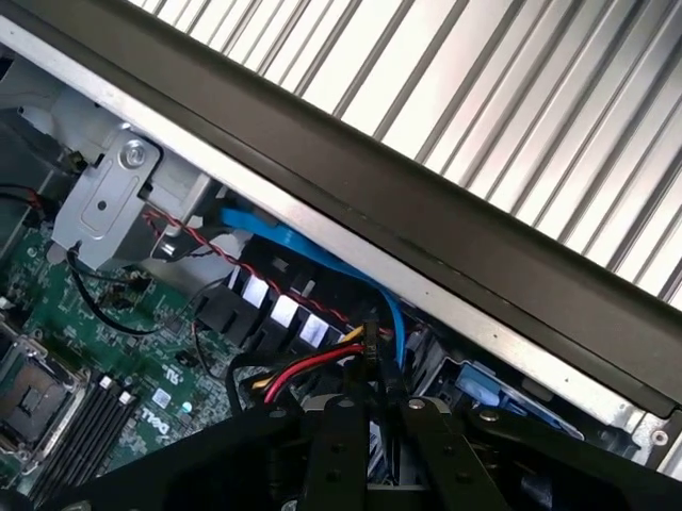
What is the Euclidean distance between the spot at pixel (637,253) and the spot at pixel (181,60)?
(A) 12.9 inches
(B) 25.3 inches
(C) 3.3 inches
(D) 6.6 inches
A

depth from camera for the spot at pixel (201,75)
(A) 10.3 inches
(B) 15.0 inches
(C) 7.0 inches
C

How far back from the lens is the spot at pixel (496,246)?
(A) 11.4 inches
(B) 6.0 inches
B

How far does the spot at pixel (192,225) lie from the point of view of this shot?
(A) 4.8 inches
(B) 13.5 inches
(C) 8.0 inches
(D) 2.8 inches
C

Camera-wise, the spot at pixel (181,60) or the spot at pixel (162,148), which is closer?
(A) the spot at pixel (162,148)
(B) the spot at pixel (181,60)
B

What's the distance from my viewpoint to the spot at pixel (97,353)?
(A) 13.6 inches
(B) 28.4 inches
A

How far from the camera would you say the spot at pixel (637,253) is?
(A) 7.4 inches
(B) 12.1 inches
B

